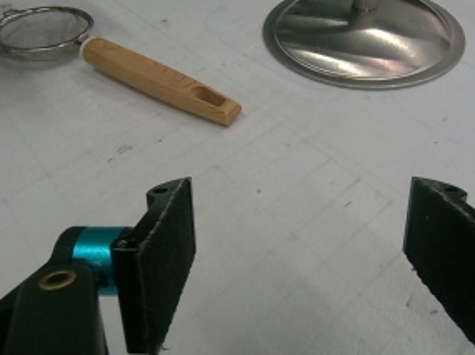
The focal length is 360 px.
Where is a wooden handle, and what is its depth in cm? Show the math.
Position in the image: (142, 72)
Endpoints: (153, 95), (168, 67)
Apparent size = sqrt((168 - 153)**2 + (95 - 67)**2) = 32 px
Real size ~ 2.0 cm
Depth = focal length * real size / apparent size = 360 * 2.0 / 32 = 22.5 cm
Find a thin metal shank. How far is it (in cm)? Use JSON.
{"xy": [60, 50], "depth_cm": 25.9}
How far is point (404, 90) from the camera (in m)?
0.229
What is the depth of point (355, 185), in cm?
18.3
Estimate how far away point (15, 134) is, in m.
0.219
